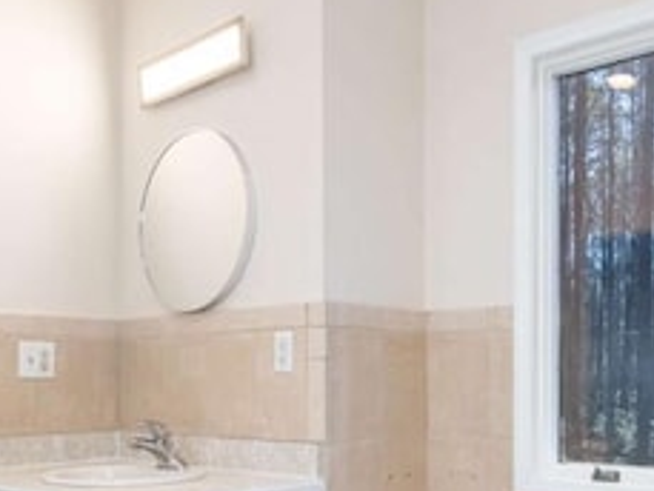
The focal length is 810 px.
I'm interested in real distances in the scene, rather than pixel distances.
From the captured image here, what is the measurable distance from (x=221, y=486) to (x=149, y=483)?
9.0 inches

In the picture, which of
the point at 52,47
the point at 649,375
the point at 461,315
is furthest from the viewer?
the point at 52,47

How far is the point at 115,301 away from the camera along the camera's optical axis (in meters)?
3.03

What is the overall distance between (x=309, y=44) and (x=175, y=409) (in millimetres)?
1213

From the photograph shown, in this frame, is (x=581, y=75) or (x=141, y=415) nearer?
(x=581, y=75)

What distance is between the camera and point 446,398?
2.44 m

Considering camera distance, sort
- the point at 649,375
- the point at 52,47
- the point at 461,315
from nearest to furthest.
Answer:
1. the point at 649,375
2. the point at 461,315
3. the point at 52,47

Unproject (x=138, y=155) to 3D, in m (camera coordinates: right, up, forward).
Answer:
(-0.63, 0.28, 3.02)

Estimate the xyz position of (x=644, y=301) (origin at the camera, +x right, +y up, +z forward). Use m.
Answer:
(0.87, -0.15, 2.12)

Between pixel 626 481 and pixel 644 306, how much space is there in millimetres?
477

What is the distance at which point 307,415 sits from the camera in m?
2.24

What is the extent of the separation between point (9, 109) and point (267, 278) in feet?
3.46

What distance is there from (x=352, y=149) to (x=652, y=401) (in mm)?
1097

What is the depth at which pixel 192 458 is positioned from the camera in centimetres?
258

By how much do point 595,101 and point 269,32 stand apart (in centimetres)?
96

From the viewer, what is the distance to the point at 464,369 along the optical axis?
2.40 m

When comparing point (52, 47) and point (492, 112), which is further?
point (52, 47)

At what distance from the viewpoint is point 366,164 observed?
243 cm

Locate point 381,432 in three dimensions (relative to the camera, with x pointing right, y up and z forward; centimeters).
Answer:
(17, -56, 233)

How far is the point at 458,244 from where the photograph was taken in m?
2.48

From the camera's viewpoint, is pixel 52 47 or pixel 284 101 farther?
pixel 52 47

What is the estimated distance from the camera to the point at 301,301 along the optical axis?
7.61 ft

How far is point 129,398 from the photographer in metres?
2.92
